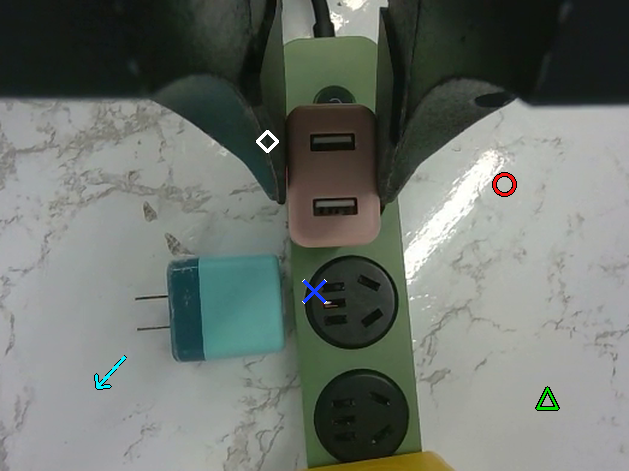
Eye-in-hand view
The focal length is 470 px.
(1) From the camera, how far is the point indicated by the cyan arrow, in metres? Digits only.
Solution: 0.206
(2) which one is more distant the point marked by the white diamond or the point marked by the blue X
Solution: point marked by the blue X
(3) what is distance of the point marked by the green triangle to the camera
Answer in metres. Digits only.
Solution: 0.213
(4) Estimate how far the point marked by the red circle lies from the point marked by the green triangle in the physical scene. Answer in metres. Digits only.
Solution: 0.102
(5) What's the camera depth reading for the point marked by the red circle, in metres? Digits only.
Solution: 0.224
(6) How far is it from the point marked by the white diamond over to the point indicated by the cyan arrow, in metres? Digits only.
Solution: 0.163
